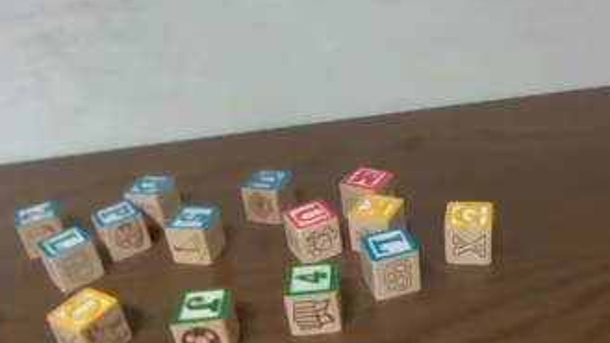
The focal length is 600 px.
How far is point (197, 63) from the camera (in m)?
0.58
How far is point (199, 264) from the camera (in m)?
0.43
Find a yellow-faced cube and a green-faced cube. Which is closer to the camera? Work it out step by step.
Yellow-faced cube: at (468, 214), depth ≈ 39.5 cm
Green-faced cube: at (310, 282), depth ≈ 35.0 cm
Comparison: 35.0 < 39.5
Closer to the camera: green-faced cube
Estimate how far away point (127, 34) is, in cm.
56.3
